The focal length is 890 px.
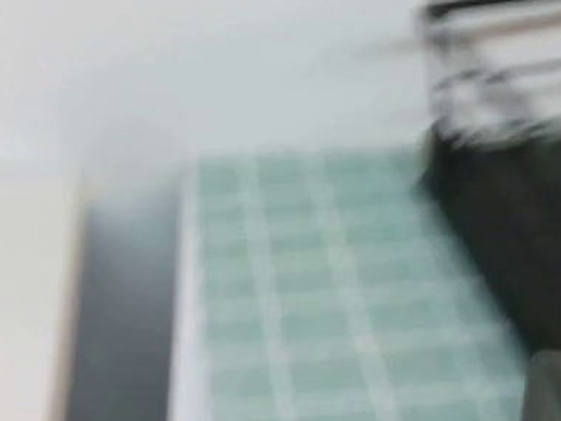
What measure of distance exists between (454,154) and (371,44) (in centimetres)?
10.9

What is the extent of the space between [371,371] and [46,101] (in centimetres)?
32.6

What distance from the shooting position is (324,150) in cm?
70.0

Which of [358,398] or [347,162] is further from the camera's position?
[347,162]

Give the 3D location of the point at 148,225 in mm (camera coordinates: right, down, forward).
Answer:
(-108, 12, 724)

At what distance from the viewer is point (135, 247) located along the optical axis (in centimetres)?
73.4

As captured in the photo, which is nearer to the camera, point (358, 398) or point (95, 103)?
point (358, 398)

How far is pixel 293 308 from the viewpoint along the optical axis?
54.5 cm

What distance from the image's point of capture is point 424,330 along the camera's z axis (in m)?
0.52

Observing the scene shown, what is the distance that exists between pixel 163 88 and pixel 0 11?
126mm

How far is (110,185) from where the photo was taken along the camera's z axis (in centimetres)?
70.2

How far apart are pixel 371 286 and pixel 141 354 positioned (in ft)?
1.01

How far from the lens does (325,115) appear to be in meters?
0.68

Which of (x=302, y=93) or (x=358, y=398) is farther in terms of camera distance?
(x=302, y=93)

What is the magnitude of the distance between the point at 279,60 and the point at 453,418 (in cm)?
30.2

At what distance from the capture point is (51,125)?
67.0 cm

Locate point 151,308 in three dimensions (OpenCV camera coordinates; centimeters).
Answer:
(-11.1, 8.5, 76.9)

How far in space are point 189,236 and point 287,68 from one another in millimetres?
148

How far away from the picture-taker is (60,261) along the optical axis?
1.977 feet

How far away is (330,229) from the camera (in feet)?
2.01

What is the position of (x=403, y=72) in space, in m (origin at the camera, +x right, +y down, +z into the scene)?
(0.092, -0.103, 0.668)
